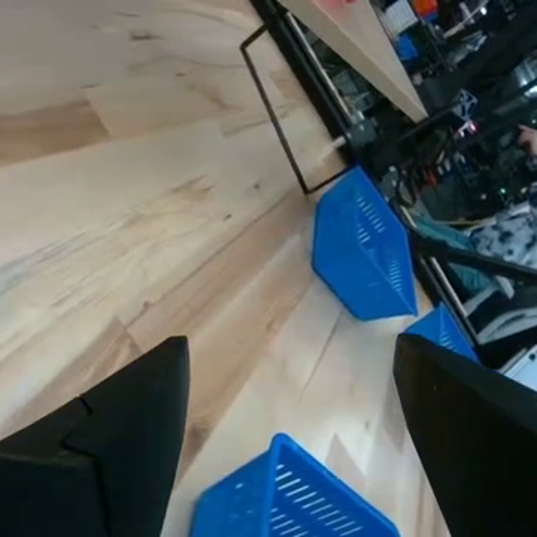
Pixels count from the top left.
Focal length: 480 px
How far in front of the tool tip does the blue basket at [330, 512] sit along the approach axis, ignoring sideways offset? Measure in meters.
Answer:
0.104 m
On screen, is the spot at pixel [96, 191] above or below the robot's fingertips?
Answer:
above
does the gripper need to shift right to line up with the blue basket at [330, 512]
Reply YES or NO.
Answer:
YES
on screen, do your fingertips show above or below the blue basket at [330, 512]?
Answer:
above
